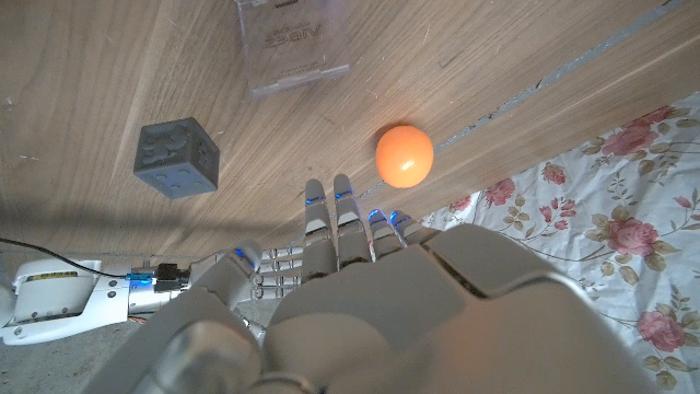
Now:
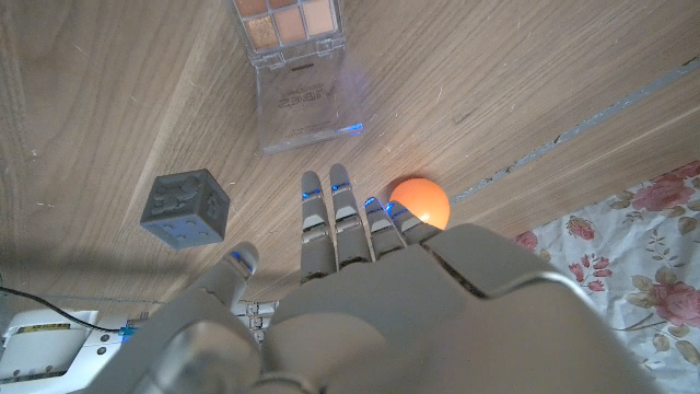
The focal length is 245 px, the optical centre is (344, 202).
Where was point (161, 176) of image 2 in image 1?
[147, 126]
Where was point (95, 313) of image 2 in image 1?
[99, 262]
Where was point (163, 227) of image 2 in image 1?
[156, 176]
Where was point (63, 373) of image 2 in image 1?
[80, 314]
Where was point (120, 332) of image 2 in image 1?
[127, 277]
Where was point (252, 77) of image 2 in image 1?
[234, 14]
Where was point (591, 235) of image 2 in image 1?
[562, 180]
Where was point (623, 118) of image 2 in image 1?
[602, 62]
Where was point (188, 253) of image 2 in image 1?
[182, 205]
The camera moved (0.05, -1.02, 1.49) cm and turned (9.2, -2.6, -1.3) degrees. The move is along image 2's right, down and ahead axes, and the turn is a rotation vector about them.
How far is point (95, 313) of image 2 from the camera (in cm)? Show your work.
Same point in image 1: (99, 262)
Lens distortion: small, but non-square pixels can throw off triangulation
Depth by eye ~ 31.0 cm
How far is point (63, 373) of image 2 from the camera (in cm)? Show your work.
Same point in image 1: (80, 314)
Lens distortion: small, but non-square pixels can throw off triangulation
Depth by eye ~ 26.7 cm
